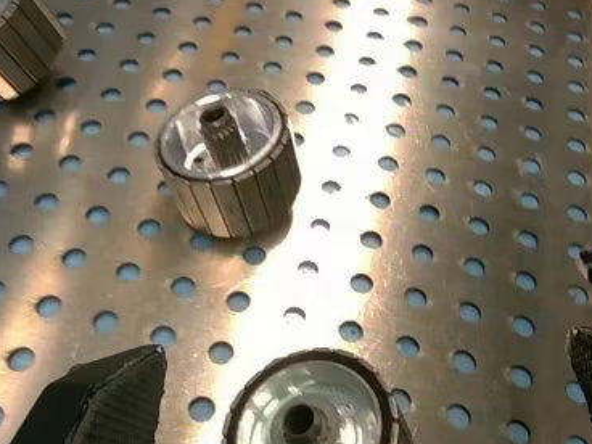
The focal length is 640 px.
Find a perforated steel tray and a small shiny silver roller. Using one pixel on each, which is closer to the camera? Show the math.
Perforated steel tray: pixel (489, 118), depth ≈ 21.8 cm
Small shiny silver roller: pixel (226, 150), depth ≈ 16.1 cm
Comparison: 16.1 < 21.8
Closer to the camera: small shiny silver roller
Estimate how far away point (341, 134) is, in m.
0.208
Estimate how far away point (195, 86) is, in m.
0.224
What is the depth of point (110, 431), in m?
0.080
